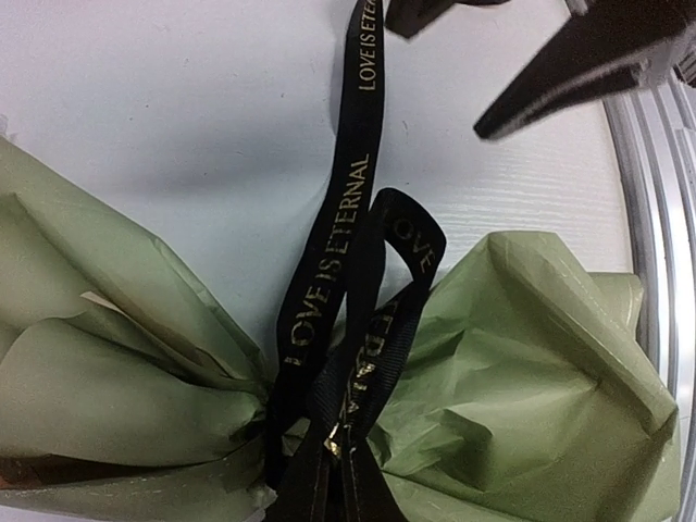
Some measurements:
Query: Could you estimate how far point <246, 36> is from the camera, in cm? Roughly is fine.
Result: 21 centimeters
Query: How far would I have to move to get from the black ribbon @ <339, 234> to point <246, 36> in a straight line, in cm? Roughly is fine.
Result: 16 centimeters
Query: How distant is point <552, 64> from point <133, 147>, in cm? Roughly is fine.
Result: 22 centimeters
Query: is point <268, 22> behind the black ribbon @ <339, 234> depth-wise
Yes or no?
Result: yes
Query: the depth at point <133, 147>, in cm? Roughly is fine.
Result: 20 centimeters
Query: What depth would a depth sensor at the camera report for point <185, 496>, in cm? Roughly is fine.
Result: 10 centimeters
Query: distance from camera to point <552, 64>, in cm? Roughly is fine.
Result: 8 centimeters
